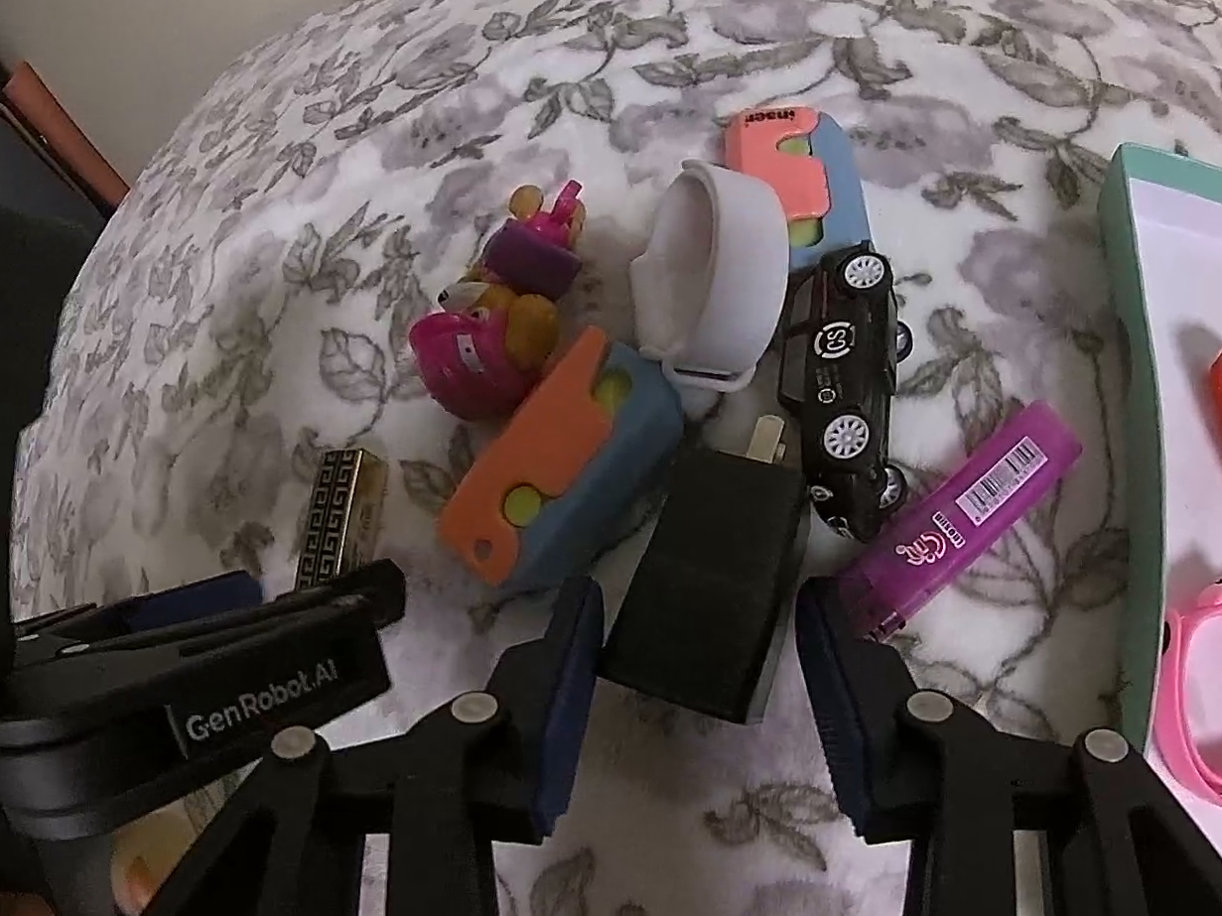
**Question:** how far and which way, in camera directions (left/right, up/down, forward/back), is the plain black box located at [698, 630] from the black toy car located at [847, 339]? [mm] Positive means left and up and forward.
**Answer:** [34, -57, -28]

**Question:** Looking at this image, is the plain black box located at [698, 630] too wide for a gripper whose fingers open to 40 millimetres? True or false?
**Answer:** False

